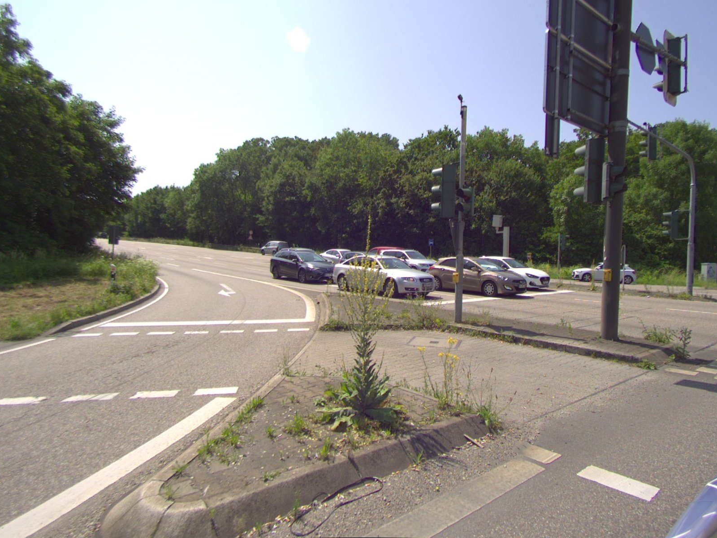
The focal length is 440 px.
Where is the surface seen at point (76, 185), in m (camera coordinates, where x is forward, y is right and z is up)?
(24.80, -15.58, 4.44)

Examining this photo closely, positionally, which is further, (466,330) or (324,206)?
(324,206)

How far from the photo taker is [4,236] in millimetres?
18056

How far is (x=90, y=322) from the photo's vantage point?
34.0 feet

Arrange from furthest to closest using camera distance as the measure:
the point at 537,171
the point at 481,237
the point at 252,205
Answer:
the point at 252,205 → the point at 537,171 → the point at 481,237

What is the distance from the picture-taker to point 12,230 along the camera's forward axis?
18.9 metres

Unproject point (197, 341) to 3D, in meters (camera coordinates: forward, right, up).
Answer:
(8.17, -2.93, -1.28)

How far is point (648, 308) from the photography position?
1401cm

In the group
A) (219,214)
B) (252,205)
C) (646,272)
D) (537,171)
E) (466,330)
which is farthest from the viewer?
(219,214)

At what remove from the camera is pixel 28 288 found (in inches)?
606

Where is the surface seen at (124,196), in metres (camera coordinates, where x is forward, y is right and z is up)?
(26.17, -13.68, 4.10)

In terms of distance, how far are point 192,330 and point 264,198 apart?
184 feet

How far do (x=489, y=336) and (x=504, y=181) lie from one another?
128 ft

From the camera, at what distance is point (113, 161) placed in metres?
26.4

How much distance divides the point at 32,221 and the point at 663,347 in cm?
2707

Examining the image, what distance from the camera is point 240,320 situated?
10.6 metres

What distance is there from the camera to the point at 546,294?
1764 cm

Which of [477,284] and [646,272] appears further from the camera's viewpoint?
[646,272]

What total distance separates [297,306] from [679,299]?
581 inches

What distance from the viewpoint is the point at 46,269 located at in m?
17.1

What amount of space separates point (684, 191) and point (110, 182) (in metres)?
49.8

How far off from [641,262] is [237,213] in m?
57.9
